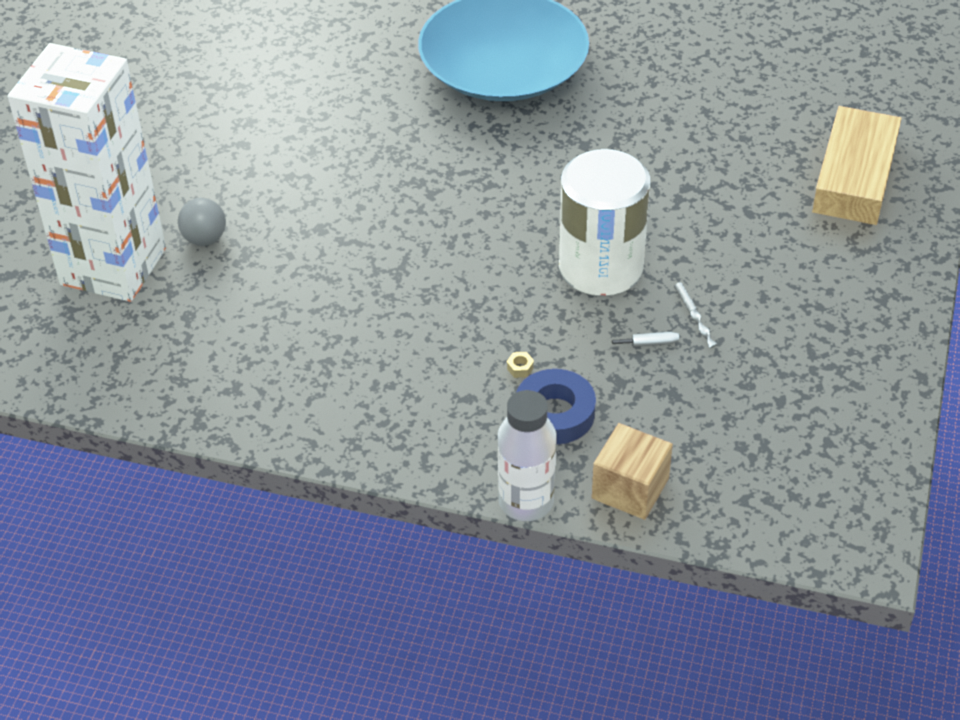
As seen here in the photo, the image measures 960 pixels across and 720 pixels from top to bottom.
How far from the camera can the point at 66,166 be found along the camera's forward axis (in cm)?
138.8

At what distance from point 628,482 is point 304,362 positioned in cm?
31.0

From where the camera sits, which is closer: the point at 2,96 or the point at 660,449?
the point at 660,449

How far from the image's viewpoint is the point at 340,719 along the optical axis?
208.6 centimetres

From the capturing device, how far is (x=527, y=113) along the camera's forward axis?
65.16 inches

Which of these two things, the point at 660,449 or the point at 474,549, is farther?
the point at 474,549

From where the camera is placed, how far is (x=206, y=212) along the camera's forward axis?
1.508 meters

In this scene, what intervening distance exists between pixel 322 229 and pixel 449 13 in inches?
12.02

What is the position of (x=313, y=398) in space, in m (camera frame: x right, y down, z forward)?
(-0.138, 0.032, 1.413)

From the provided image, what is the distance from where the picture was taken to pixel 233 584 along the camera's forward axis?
2222 mm

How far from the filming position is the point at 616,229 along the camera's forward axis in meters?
1.425

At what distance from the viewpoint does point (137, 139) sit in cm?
143.0

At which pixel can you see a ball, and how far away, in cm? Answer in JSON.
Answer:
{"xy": [201, 221], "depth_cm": 150.6}

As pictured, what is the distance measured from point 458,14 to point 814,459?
0.628 m

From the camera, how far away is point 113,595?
221.3cm

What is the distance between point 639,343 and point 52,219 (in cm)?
50.6

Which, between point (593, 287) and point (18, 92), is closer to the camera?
point (18, 92)

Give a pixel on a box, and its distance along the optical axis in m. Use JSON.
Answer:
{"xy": [89, 170], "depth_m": 1.382}

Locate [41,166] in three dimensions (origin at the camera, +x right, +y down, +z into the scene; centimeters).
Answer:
(-35.8, -15.8, 139.7)
